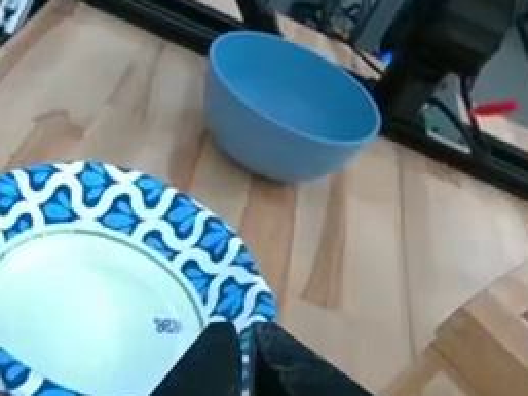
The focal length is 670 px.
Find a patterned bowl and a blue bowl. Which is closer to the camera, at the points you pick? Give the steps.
Patterned bowl: at (87, 265), depth: about 40.2 cm
Blue bowl: at (270, 93), depth: about 59.2 cm
Depths: 40.2 < 59.2
Closer: patterned bowl
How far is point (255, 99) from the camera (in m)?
0.591
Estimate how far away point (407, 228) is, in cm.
58.2
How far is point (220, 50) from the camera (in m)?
0.542
